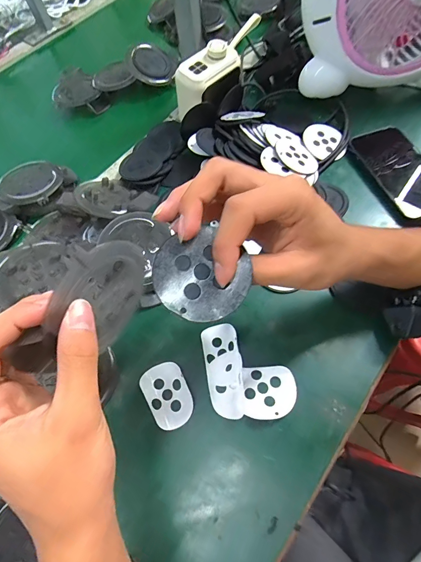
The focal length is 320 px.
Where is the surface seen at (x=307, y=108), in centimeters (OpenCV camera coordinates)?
(15.0, -26.6, 48.6)

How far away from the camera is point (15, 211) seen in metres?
0.43

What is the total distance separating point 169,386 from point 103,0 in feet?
2.83

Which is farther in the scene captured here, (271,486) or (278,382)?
(278,382)

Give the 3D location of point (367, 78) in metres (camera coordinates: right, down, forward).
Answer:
(0.227, -0.292, 0.456)

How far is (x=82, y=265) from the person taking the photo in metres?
0.18

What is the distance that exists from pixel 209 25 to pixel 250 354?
0.63m

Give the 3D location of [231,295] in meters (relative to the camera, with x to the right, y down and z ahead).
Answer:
(0.013, 0.009, 0.200)

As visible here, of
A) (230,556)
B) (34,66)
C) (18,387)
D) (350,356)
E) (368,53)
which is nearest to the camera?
(18,387)

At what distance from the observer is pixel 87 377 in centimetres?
17.7

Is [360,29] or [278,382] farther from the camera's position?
[360,29]

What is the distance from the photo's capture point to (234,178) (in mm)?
205

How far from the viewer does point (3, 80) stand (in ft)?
2.33

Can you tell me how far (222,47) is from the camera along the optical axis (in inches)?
16.09

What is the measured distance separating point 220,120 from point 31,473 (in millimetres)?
436

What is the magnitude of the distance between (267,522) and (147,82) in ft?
2.03

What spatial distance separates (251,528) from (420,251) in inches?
10.51

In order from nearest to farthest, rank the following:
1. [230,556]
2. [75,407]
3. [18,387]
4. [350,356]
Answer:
[75,407] < [18,387] < [230,556] < [350,356]

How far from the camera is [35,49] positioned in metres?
0.66

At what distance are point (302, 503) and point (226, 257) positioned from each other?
0.742 ft

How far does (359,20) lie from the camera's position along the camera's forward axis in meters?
0.47

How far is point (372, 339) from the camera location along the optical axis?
1.061 feet
